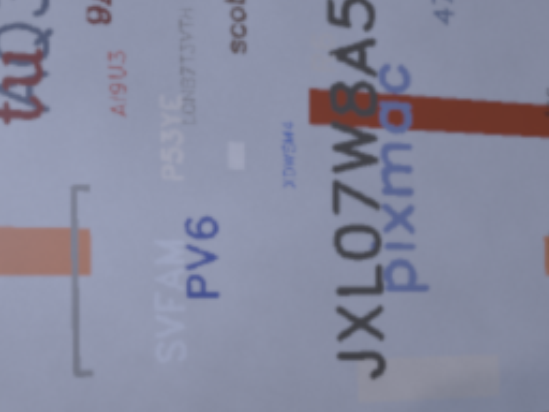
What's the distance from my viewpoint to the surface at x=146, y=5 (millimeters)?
142 mm.
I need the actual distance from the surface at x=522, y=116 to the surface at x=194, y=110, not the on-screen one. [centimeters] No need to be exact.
8 cm.
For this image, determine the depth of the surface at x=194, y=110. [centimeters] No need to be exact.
14 cm.
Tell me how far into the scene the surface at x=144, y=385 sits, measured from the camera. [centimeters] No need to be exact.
13 cm.
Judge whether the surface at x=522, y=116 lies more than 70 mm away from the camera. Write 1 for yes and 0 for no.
1
